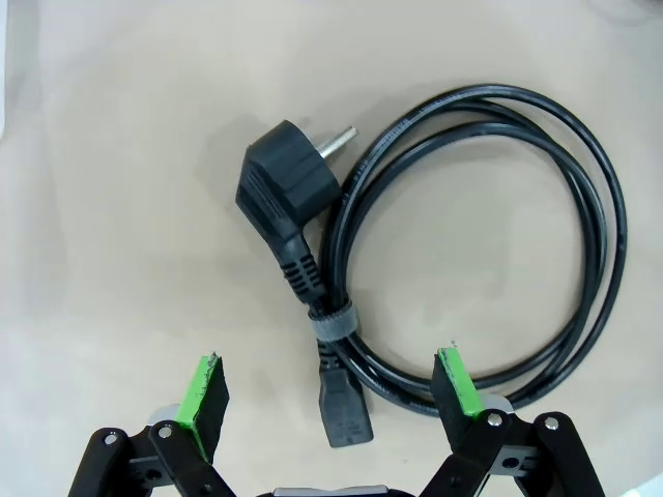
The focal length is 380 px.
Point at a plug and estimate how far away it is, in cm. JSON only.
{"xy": [288, 183], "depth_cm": 13.1}
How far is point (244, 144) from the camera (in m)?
0.158
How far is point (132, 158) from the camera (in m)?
0.160
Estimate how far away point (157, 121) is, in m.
0.156
